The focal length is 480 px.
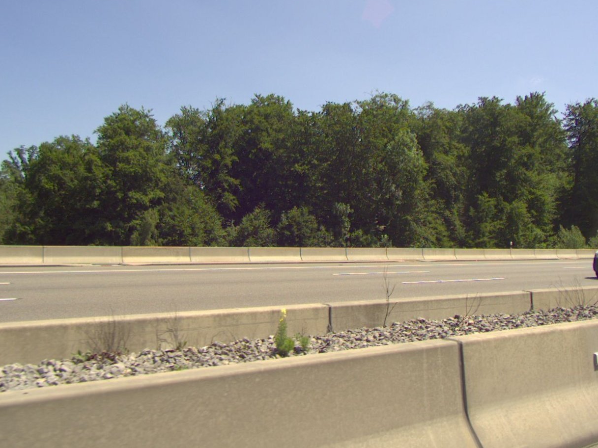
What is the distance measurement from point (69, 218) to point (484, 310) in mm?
59487

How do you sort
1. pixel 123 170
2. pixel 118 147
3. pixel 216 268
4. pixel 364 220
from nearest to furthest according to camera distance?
pixel 216 268 < pixel 123 170 < pixel 118 147 < pixel 364 220

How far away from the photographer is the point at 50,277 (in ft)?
45.2

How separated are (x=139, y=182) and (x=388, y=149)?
35.1 m

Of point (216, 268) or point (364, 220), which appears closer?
point (216, 268)

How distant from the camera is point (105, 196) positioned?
2155 inches

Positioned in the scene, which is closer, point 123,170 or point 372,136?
point 123,170

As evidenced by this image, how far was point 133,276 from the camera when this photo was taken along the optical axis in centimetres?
1521

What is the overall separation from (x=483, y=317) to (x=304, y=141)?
66.0 metres

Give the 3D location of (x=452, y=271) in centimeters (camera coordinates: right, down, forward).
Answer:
(646, 195, 2119)

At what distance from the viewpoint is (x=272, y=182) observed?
6876cm

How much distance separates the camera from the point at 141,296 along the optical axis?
10.8 metres

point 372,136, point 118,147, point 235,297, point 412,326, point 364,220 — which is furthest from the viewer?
point 364,220

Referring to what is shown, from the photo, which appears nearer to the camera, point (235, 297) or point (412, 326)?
point (412, 326)

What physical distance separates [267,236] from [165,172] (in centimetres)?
1536

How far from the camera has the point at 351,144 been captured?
2816 inches

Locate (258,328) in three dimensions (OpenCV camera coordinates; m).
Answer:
(-0.38, 0.92, 4.43)

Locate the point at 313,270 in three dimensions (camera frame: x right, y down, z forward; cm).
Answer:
(55, 182, 1981)

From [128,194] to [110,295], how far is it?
4673 cm

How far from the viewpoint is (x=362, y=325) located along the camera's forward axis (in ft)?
16.8

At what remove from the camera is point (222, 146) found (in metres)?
69.0

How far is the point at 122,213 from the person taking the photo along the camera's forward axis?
2226 inches

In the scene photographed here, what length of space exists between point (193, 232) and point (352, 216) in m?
23.2
